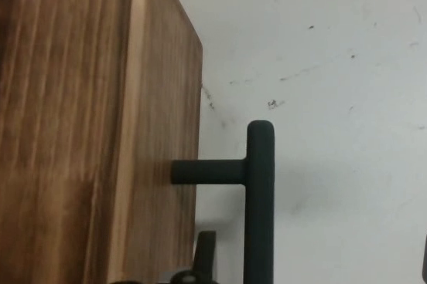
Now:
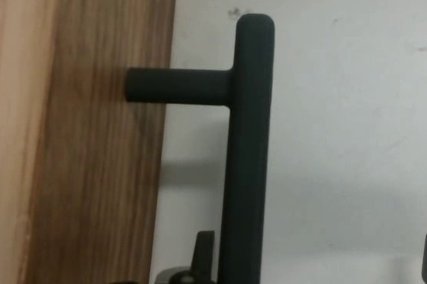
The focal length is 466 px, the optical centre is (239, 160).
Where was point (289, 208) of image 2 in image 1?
[325, 257]
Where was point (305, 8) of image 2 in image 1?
[328, 99]
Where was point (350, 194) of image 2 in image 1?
[373, 244]
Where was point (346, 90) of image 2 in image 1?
[364, 162]
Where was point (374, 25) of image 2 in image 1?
[383, 110]
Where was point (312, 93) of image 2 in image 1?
[337, 165]
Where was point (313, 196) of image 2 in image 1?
[343, 246]
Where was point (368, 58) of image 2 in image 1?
[380, 136]
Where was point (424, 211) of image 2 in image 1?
out of view
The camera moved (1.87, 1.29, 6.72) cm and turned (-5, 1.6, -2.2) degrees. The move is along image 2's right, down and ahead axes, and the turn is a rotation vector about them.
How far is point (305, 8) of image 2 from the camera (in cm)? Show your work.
In image 1: (328, 99)
Lens distortion: small
With the camera's turn undone = (328, 99) rotated by (5, -1.6, 2.2) degrees = (319, 61)
Disparity in y = 61 - 8 = 53 px
Pixels from centre = 61 - 160 = -99 px
Depth = (focal length * move down - pixels from centre * move ahead) / disparity = (466 * 1.29 - (-99) * 6.72) / 53 = (601.14 - (-665.28)) / 53 = 1266.42 / 53 = 23.9 cm
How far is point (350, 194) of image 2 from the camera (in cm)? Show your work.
In image 1: (373, 244)
Lens distortion: small
With the camera's turn undone = (373, 244) rotated by (5, -1.6, 2.2) degrees = (355, 207)
Disparity in y = 207 - 194 = 13 px
Pixels from centre = 207 - 160 = 47 px
Depth = (focal length * move down - pixels from centre * move ahead) / disparity = (466 * 1.29 - 47 * 6.72) / 13 = (601.14 - 315.84) / 13 = 285.3 / 13 = 21.9 cm
